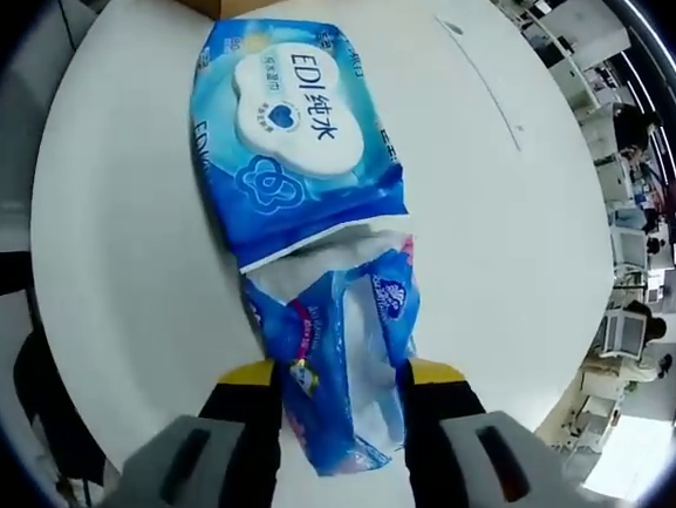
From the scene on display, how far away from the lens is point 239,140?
0.359 feet

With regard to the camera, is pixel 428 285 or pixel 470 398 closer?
pixel 470 398

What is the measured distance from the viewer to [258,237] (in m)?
0.11

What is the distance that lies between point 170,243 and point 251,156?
8.0cm

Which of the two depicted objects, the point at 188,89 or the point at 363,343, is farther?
the point at 188,89

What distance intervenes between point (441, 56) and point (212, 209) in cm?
31.6

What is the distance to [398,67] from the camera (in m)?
0.20

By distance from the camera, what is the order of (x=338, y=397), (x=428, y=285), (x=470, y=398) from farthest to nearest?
(x=428, y=285), (x=338, y=397), (x=470, y=398)

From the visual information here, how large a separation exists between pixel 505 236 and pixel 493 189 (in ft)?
0.16

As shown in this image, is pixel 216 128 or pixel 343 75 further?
pixel 343 75

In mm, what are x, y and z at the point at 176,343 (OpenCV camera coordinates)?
(-106, 58, 129)

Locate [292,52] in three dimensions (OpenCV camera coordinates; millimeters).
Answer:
(-31, -135, 123)

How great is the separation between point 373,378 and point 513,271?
8.11 inches

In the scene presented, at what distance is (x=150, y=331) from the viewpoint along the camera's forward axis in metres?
0.12

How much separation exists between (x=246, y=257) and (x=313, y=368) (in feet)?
0.19

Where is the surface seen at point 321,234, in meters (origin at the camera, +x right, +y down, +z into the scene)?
(-0.008, -0.009, 0.115)

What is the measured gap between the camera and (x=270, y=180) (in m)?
0.11

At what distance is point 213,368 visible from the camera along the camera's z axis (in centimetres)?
13.4

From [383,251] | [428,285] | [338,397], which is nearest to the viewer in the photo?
[338,397]

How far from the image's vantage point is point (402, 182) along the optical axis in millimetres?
133

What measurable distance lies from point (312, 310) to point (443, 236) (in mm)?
131

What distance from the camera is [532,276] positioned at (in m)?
0.22

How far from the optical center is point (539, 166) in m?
0.25
